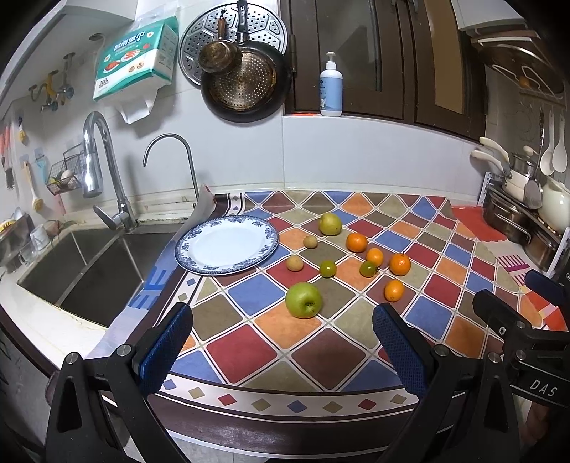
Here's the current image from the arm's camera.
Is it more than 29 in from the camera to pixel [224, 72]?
no
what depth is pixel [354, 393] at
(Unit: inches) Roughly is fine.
approx. 8 in
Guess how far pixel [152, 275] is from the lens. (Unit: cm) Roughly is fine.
approx. 40 cm
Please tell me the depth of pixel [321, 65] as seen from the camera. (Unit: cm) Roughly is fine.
approx. 47 cm
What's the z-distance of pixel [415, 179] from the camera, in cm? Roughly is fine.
approx. 57 cm
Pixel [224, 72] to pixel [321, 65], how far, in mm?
approx. 280 mm
